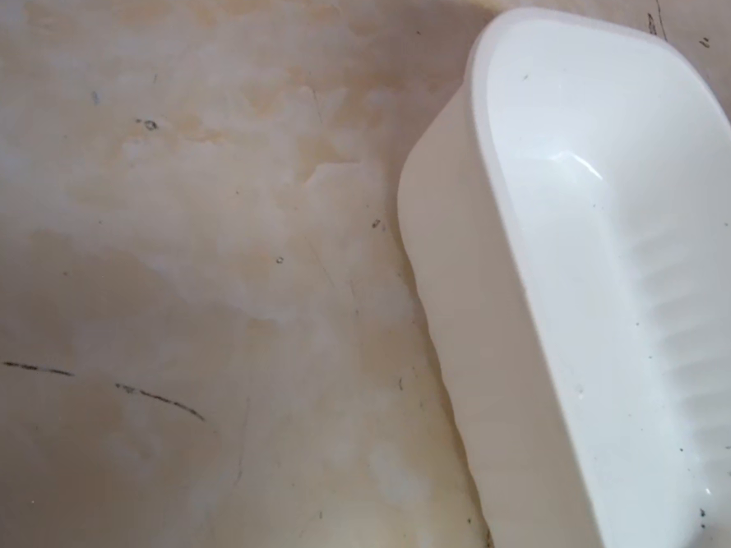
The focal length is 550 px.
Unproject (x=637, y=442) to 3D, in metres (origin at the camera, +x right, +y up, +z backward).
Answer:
(0.127, -0.073, -0.238)

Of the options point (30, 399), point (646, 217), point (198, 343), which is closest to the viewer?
point (30, 399)

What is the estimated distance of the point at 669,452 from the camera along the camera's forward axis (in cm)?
24.7

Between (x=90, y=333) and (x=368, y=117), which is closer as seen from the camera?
(x=90, y=333)

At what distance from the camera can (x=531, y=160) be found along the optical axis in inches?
10.23

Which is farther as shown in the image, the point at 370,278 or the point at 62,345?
the point at 370,278

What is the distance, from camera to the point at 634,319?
26.3cm

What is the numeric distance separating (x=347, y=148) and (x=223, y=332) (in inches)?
3.19

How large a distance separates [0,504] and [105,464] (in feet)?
0.070

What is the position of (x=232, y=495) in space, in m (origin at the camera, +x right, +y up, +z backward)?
(-0.036, -0.058, -0.153)

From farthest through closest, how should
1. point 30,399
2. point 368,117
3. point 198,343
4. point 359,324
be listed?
point 368,117 > point 359,324 > point 198,343 > point 30,399

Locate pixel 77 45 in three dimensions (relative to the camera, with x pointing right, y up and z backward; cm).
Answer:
(-7.9, 5.9, -17.5)

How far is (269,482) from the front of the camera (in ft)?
0.519

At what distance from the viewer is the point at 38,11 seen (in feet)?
0.567

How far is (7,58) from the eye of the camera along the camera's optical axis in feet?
0.540

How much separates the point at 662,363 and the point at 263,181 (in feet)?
0.671

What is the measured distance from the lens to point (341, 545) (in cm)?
16.1

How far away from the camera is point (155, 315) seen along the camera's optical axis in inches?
6.29

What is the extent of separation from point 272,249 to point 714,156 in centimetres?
19.7

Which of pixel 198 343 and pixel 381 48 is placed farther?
pixel 381 48

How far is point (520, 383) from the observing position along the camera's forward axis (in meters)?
0.152

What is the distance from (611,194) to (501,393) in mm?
156

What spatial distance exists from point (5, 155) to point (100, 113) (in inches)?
1.05
